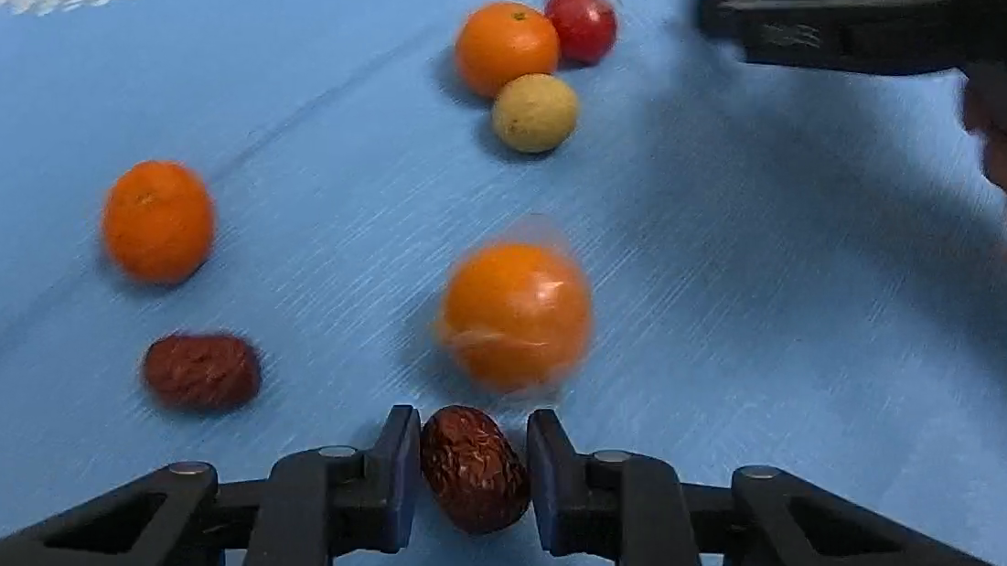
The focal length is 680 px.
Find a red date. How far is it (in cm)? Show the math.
Location: (476, 481)
Edges: (438, 409), (506, 528)
Size in the image = sqrt((506 - 438)**2 + (528 - 409)**2) = 137 px
True size ~ 2.8 cm
Distance from the camera = focal length * true size / size in the image = 680 * 2.8 / 137 = 13.9 cm
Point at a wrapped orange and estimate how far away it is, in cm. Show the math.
Location: (514, 315)
Edges: (439, 317), (592, 317)
Size in the image = 592 - 439 = 153 px
True size ~ 3.6 cm
Distance from the camera = focal length * true size / size in the image = 680 * 3.6 / 153 = 16.0 cm
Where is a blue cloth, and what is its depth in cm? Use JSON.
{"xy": [727, 234], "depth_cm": 19.7}
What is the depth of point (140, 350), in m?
0.176
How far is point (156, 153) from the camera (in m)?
0.215
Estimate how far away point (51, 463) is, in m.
0.156
